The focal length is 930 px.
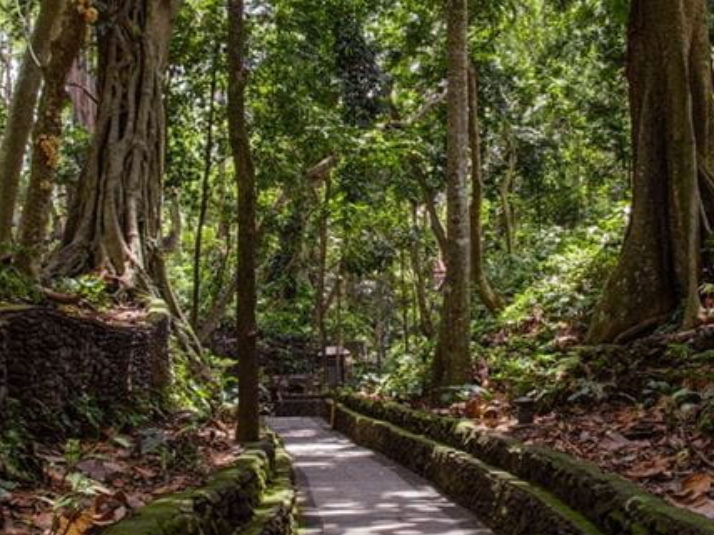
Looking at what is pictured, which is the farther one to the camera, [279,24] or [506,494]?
[279,24]

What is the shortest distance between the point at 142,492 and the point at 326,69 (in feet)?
46.1

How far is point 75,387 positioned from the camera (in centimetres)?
910

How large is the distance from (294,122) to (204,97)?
236cm

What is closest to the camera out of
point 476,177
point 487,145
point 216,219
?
point 476,177

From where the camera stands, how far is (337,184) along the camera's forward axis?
2213cm

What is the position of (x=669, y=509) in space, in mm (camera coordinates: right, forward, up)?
(1840, 5432, -1422)

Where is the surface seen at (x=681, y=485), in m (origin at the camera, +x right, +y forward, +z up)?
(2.14, 6.10, -1.44)

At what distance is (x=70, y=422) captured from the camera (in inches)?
339

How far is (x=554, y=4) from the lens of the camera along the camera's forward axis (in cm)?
2230

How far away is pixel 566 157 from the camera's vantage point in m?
27.6

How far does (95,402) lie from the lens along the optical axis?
958 centimetres

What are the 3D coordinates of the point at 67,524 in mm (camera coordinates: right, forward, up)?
(-1722, 5627, -1529)

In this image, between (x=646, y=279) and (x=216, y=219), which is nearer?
(x=646, y=279)

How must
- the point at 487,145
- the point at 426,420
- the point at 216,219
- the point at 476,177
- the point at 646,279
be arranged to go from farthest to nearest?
the point at 216,219 > the point at 487,145 > the point at 476,177 > the point at 426,420 > the point at 646,279

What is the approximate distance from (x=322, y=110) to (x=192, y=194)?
236 inches

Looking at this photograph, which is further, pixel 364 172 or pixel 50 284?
pixel 364 172

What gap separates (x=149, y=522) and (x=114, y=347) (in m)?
4.96

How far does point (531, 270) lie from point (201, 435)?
33.6 ft

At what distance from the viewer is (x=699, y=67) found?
10.8m

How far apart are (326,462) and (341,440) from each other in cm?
425

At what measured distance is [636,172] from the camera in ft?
34.6

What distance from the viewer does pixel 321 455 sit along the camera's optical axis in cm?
1590
